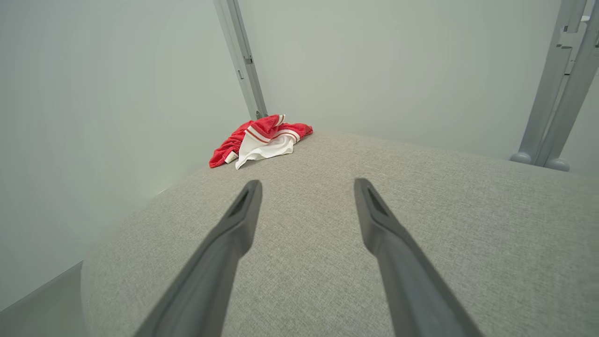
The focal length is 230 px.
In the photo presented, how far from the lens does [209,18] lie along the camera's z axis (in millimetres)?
829

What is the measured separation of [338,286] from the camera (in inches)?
7.93

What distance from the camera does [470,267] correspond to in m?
0.19

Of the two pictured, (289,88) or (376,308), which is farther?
(289,88)

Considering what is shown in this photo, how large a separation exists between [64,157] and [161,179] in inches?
10.77

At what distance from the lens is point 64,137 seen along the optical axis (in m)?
0.64

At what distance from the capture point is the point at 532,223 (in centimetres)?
21.2

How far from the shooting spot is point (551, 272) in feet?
0.56

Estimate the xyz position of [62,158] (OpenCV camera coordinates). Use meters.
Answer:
(-0.689, -0.027, 0.643)

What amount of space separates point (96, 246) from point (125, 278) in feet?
0.42

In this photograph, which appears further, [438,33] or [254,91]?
[254,91]

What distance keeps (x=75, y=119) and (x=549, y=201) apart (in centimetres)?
101.4

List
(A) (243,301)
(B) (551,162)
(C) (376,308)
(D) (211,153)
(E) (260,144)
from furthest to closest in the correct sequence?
(D) (211,153) → (B) (551,162) → (E) (260,144) → (A) (243,301) → (C) (376,308)

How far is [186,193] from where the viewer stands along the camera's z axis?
0.40m

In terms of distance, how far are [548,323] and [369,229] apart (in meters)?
0.18

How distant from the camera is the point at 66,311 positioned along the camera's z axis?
66.8 cm

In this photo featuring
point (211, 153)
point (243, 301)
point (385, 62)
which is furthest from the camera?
point (211, 153)

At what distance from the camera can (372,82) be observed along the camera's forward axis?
691mm

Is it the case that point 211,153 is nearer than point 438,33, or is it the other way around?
point 438,33

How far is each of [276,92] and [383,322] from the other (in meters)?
0.97

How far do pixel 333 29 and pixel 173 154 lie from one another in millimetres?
698

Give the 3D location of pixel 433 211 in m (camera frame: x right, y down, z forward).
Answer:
(0.143, 0.047, 0.247)

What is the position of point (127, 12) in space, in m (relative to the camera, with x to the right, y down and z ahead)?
(-0.511, -0.459, 0.658)
